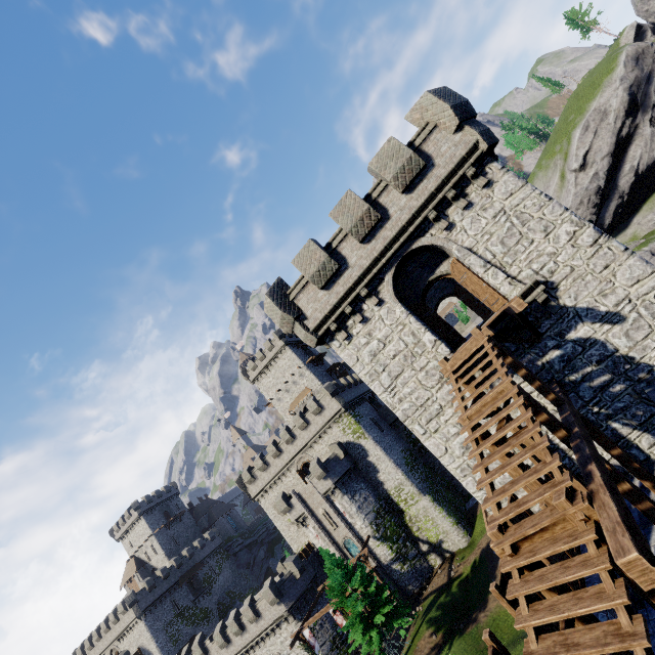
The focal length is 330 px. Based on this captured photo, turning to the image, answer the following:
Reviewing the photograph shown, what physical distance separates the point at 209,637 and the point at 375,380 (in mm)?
47379

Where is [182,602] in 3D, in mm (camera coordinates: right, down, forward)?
(-25992, 49321, 58781)

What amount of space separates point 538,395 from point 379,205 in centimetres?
936

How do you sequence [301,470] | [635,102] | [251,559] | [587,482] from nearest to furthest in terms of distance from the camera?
[587,482]
[301,470]
[635,102]
[251,559]

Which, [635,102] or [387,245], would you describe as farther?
[635,102]

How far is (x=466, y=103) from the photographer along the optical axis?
1248cm

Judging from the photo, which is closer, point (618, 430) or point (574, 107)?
point (618, 430)

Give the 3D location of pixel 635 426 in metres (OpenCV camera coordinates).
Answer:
(9.93, 3.19, 10.58)

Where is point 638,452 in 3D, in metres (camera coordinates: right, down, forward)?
(10.00, 4.03, 10.54)

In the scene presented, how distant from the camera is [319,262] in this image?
1384 cm

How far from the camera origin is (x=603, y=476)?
550cm

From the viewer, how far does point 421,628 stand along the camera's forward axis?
28422 millimetres

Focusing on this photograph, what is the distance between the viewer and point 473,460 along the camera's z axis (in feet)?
40.5

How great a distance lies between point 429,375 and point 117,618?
7380 centimetres

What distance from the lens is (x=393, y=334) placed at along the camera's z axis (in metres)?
13.6

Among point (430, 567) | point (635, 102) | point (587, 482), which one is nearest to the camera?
point (587, 482)

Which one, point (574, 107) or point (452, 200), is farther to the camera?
point (574, 107)

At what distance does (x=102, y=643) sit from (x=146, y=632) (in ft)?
36.3

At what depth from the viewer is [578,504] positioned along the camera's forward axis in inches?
199

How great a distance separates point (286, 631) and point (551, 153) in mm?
84869

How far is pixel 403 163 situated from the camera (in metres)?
12.6

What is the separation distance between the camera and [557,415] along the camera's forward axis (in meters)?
11.4

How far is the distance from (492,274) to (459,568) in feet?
111
